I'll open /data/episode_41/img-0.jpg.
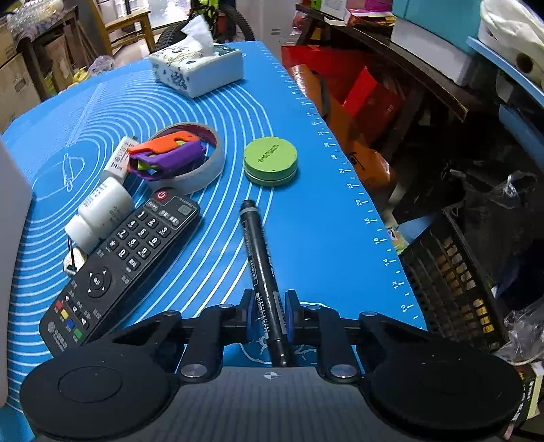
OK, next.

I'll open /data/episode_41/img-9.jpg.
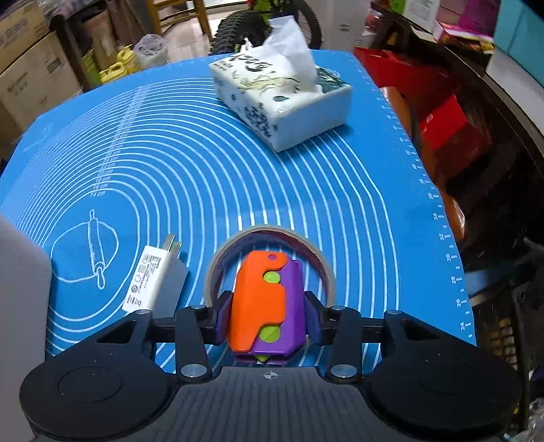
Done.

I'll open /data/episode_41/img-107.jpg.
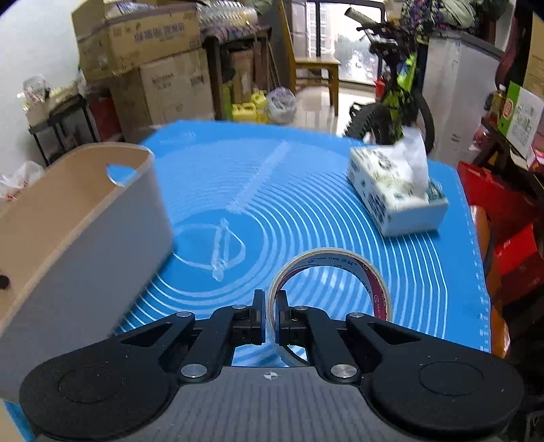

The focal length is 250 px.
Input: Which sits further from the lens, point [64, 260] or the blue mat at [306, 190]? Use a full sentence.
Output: Ranking the blue mat at [306, 190] and point [64, 260] by depth, the farther comes out as the blue mat at [306, 190].
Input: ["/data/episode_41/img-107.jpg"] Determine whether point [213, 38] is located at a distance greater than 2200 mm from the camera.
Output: no
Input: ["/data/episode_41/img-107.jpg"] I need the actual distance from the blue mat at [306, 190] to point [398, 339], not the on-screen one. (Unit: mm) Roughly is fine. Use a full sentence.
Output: Measured in 3D, the distance from the blue mat at [306, 190] to point [398, 339] is 300 mm.
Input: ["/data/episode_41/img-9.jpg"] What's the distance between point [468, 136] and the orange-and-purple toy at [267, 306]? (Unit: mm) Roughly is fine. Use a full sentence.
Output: The distance from point [468, 136] to the orange-and-purple toy at [267, 306] is 662 mm.
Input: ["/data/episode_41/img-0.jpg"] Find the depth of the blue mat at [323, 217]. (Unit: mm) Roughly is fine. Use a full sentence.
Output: The blue mat at [323, 217] sits 207 mm from the camera.
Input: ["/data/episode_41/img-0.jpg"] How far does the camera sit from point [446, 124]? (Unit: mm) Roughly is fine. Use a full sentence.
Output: The camera sees point [446, 124] at a depth of 530 mm.
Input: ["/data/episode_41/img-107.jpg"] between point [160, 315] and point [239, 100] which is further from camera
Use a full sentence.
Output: Between point [239, 100] and point [160, 315], the one that lies farther from the camera is point [239, 100].
